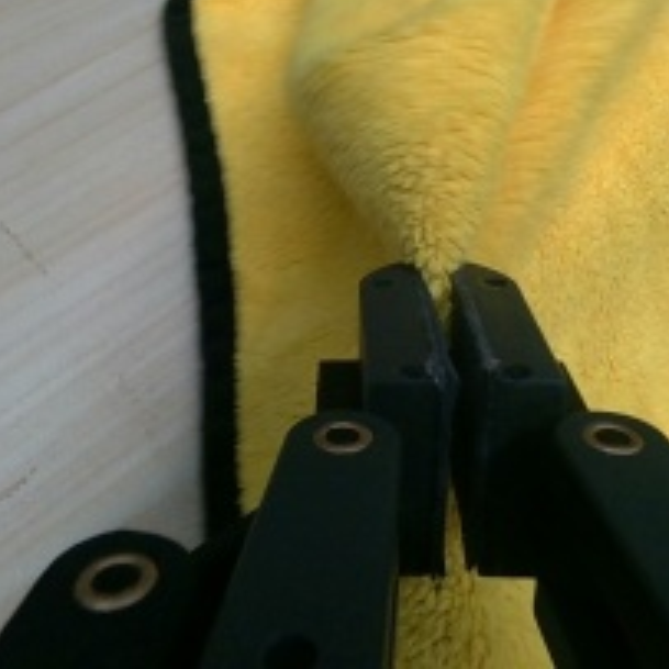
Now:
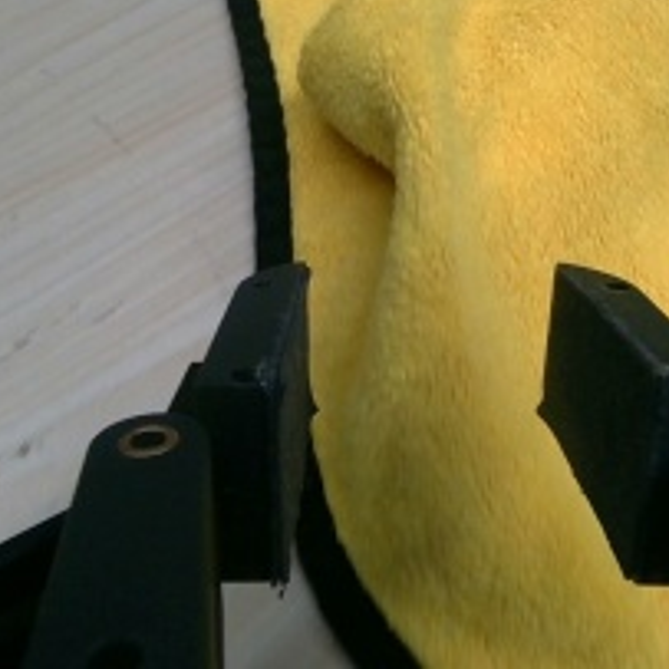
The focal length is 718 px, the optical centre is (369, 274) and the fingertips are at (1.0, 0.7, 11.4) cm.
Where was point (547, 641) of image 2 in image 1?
out of view
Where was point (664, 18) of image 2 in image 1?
[660, 103]
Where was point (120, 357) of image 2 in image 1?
[34, 542]
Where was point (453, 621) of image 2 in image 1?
out of view
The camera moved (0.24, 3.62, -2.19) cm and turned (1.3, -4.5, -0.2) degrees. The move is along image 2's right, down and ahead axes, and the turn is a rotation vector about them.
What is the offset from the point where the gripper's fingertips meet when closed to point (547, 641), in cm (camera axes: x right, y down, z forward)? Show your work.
Match in image 1: out of view, so can't triangulate
Estimated depth ≈ 9.7 cm
Right of the camera = (x - centre x) * depth / focal length = (547 - 369) * 9.7 / 718 = 2.4 cm
Down from the camera = (y - centre y) * depth / focal length = (641 - 274) * 9.7 / 718 = 5.0 cm
Offset = (right, down, depth) - fingertips = (2.4, 5.0, 9.7) - (1.0, 0.7, 11.4) = (1.4, 4.3, -1.7) cm
Between the fingers? no
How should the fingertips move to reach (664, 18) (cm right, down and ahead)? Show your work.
Match in image 1: (660, 103)
Lens distortion: small
With the camera's turn undone = (660, 103) rotated by (-1.3, 4.5, 0.2) degrees = (727, 115)
Shift in y = 115 - 18 = 97 px
Pixels from centre = 115 - 274 = -159 px
Depth = (focal length * move down - pixels from centre * move ahead) / shift = (718 * 3.62 - (-159) * (-2.19)) / 97 = (2599.16 - 348.21) / 97 = 2250.95 / 97 = 23.2 cm
Right of the camera = (x - centre x) * depth / focal length = (664 - 369) * 23.2 / 718 = 9.5 cm
Down from the camera = (y - centre y) * depth / focal length = (18 - 274) * 23.2 / 718 = -8.3 cm
Offset = (right, down, depth) - fingertips = (9.5, -8.3, 23.2) - (1.0, 0.7, 11.4) = (8.5, -9.0, 11.8) cm
Between the fingers? no
